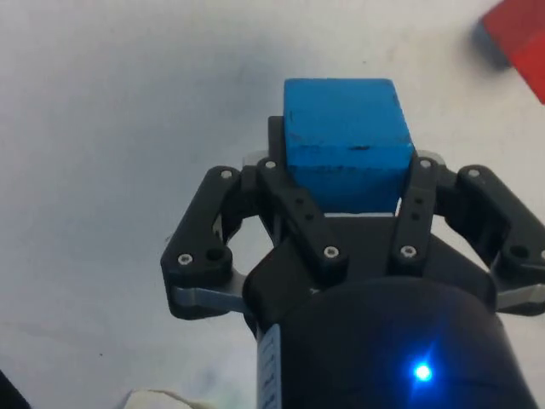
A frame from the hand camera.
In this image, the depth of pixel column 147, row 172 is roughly 16 inches.
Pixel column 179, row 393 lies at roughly 25 inches from the camera.
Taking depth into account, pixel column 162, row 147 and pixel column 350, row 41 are 6 inches apart.
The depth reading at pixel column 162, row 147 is 15 inches.
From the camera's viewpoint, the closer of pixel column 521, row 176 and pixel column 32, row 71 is pixel column 32, row 71.
